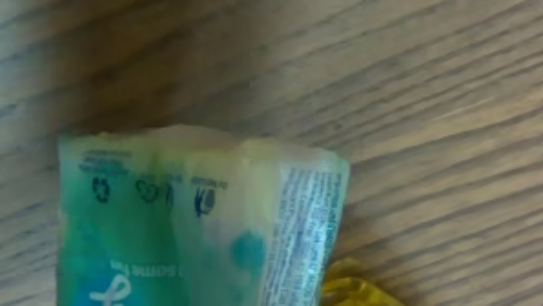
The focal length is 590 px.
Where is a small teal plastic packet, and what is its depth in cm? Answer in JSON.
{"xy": [199, 208], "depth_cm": 8.8}
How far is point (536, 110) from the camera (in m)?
0.176
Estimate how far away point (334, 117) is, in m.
0.164
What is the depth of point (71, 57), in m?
0.146
